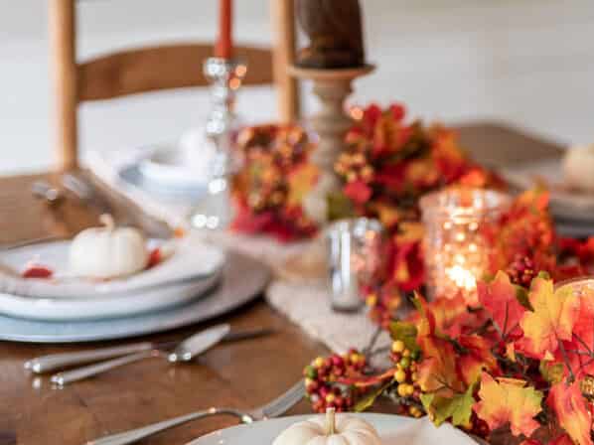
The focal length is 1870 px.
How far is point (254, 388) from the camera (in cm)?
162.0
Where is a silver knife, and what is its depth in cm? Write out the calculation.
Position in the image: (120, 350)
Opposite edges: (25, 367), (270, 330)
Size in the image = sqrt((270 - 25)^2 + (367 - 330)^2) = 248 px
Physical size: about 22.3 cm
Depth = focal length * physical size / size in the image = 1870 * 22.3 / 248 = 168.1 cm
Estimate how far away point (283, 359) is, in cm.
170.3
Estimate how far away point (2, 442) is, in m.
1.497
